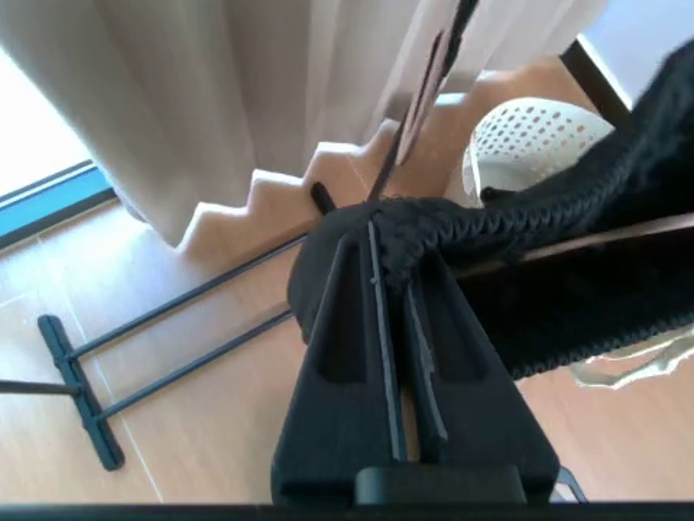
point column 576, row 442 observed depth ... 1265 millimeters
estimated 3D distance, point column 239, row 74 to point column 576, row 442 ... 1234 millimeters
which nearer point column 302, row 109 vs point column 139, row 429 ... point column 302, row 109
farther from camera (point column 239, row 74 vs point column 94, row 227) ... point column 94, row 227
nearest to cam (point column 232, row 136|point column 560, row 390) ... point column 232, row 136
